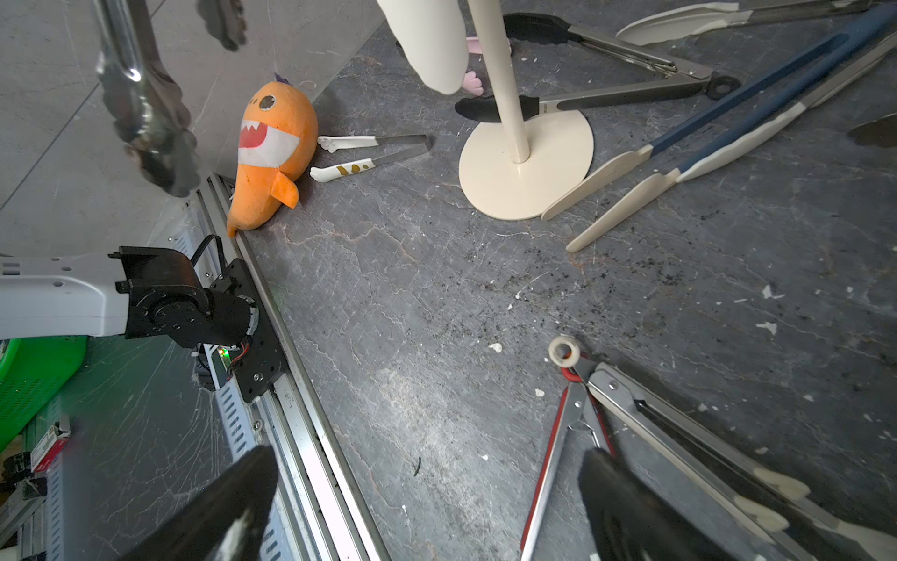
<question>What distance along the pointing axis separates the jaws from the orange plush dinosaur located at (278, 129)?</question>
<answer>381 millimetres.</answer>
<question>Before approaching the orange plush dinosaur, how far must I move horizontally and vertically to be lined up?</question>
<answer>202 millimetres left and 70 millimetres up.</answer>
